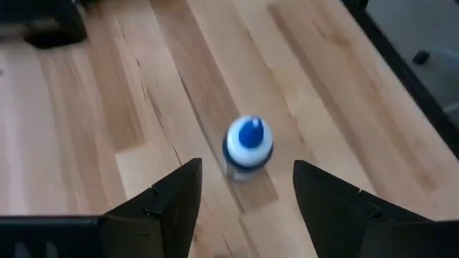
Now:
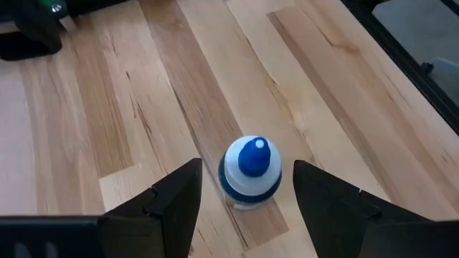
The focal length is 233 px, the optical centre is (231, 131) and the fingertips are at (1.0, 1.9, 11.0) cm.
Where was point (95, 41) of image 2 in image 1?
[105, 29]
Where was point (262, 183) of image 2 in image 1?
[258, 154]
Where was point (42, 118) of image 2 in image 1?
[60, 98]
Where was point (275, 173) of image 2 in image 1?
[267, 147]
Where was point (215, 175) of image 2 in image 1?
[218, 152]
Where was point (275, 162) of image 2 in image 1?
[268, 137]
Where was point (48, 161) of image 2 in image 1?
[69, 139]
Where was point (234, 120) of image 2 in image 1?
[233, 103]
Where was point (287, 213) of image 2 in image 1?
[278, 184]
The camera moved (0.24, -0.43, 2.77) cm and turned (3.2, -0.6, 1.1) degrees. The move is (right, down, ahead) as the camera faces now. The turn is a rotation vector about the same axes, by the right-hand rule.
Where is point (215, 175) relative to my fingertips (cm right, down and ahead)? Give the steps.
In image 1: (218, 152)
Lens distortion: small
With the camera's turn undone = (218, 152) rotated by (-3.2, 0.6, -1.1) degrees = (221, 165)
Disparity in y = 165 − 175 = -10 px
Pixels from centre = 165 − 131 = 34 px
Depth = (focal length × move down − pixels from centre × move ahead) ÷ disparity = (233 × (-0.43) − 34 × 2.77) ÷ (-10) = (-100.19 − 94.18) ÷ (-10) = -194.37 ÷ (-10) = 19.4 cm
Right of the camera = (x − centre x) × depth ÷ focal length = (215 − 231) × 19.4 ÷ 233 = -1.3 cm
Down from the camera = (y − centre y) × depth ÷ focal length = (175 − 131) × 19.4 ÷ 233 = 3.7 cm
From the fingertips = (right, down, depth) − fingertips = (-1.3, 3.7, 19.4) − (1.0, 1.9, 11.0) = (-2.3, 1.8, 8.4) cm
Between the fingers? no
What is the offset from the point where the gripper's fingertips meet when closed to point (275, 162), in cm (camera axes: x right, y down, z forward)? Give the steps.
In image 1: (268, 137)
Lens distortion: small
With the camera's turn undone = (268, 137) rotated by (-3.2, 0.6, -1.1) degrees = (271, 149)
Disparity in y = 149 − 162 = -13 px
Pixels from centre = 149 − 131 = 18 px
Depth = (focal length × move down − pixels from centre × move ahead) ÷ disparity = (233 × (-0.43) − 18 × 2.77) ÷ (-13) = (-100.19 − 49.86) ÷ (-13) = -150.05 ÷ (-13) = 11.5 cm
Right of the camera = (x − centre x) × depth ÷ focal length = (275 − 231) × 11.5 ÷ 233 = 2.2 cm
Down from the camera = (y − centre y) × depth ÷ focal length = (162 − 131) × 11.5 ÷ 233 = 1.5 cm
From the fingertips = (right, down, depth) − fingertips = (2.2, 1.5, 11.5) − (1.0, 1.9, 11.0) = (1.2, -0.4, 0.5) cm
Between the fingers? maybe
